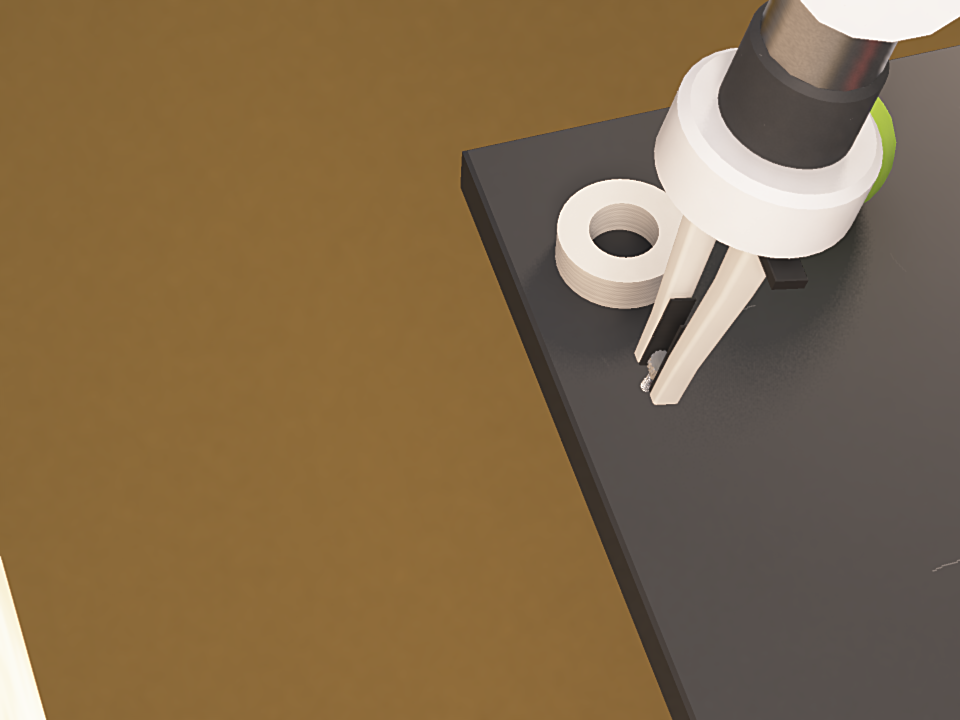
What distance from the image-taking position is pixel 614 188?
164.1cm

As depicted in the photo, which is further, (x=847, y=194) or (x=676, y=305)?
(x=676, y=305)

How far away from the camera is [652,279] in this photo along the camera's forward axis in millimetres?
1611

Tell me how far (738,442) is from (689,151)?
0.248 meters

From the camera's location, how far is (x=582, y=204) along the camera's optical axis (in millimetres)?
1635

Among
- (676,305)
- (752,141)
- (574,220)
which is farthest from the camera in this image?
(574,220)

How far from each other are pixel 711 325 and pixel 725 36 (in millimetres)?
1434

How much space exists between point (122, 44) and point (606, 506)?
1341 millimetres

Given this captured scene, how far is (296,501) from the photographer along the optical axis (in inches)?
100.84

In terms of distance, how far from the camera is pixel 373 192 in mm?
2737

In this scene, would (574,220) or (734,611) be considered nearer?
(734,611)

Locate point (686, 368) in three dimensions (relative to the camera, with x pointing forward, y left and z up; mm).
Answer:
(1468, -84, -3)

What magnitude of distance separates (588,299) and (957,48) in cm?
24.1

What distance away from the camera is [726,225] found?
1.368 metres

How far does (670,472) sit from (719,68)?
9.60 inches

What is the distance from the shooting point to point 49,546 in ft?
8.302

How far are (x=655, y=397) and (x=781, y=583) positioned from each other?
11.1 centimetres

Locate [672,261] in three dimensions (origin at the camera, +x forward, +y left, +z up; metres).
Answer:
(1.462, -0.078, 0.040)

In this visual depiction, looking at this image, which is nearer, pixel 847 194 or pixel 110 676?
pixel 847 194

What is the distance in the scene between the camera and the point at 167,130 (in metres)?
2.767

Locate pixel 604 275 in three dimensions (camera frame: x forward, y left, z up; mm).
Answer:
(1610, -56, 38)

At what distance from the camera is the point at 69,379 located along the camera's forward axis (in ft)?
8.594

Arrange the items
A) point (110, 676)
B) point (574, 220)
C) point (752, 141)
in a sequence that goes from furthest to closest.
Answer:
point (110, 676), point (574, 220), point (752, 141)
